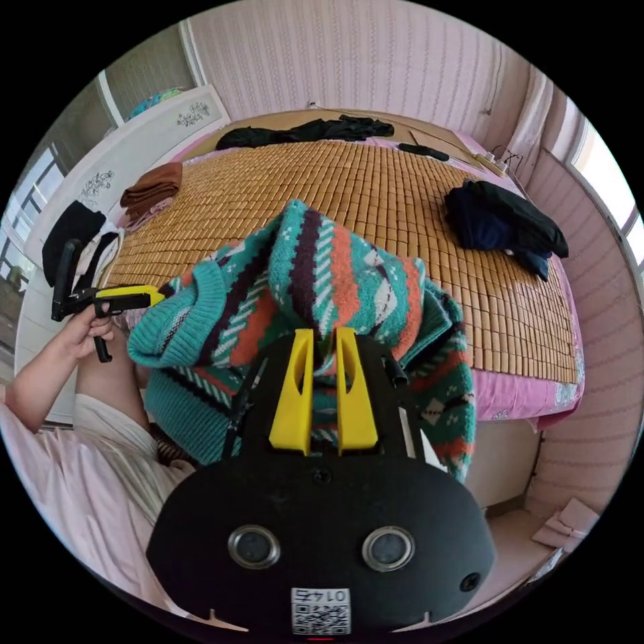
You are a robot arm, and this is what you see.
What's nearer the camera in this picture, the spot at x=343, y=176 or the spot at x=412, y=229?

It looks like the spot at x=412, y=229 is nearer.

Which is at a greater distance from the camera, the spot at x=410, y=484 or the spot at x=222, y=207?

The spot at x=222, y=207.

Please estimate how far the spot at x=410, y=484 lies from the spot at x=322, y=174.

roughly 72.4 centimetres

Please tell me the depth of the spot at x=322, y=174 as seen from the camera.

That's 50.6 centimetres.

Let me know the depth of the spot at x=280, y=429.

Roughly 6.2 centimetres from the viewpoint.

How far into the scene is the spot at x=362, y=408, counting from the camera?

Approximately 6.9 centimetres.

